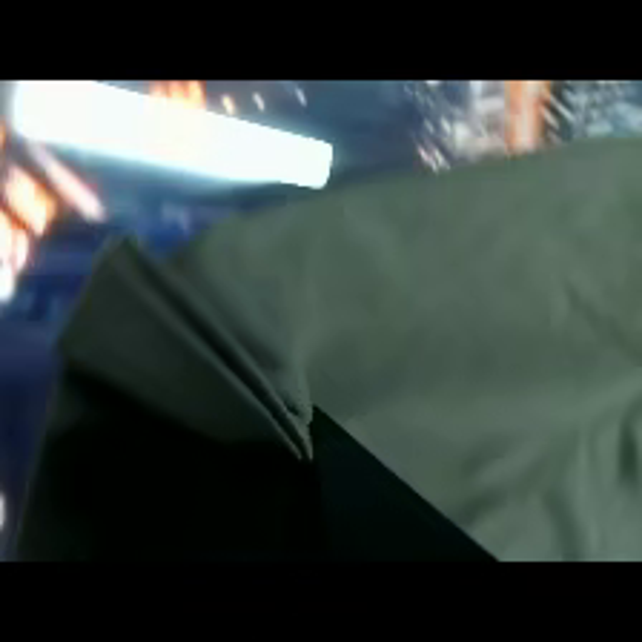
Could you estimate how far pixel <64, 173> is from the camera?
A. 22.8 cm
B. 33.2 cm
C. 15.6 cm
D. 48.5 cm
C
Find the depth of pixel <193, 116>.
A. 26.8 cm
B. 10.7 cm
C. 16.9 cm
C
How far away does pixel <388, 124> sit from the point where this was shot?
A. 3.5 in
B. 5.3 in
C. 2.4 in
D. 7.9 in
D
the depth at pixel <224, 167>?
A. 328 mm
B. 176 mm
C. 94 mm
B
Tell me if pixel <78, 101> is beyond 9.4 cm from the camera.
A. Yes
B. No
A
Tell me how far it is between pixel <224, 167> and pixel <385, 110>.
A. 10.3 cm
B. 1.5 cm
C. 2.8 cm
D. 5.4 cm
D
